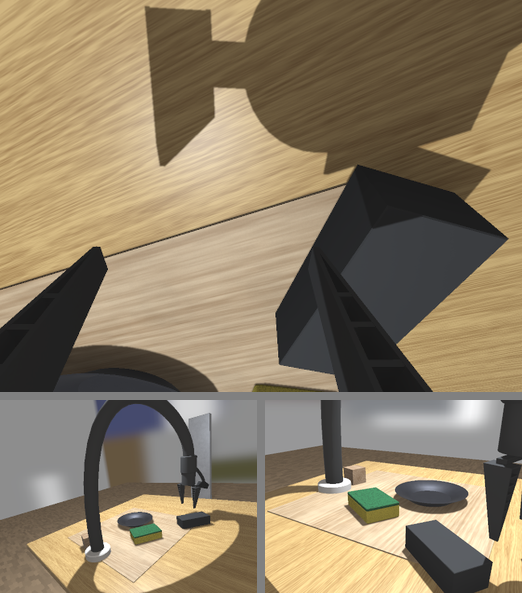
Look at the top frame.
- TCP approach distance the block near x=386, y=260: 1.0 cm
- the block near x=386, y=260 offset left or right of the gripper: right by 7.6 cm
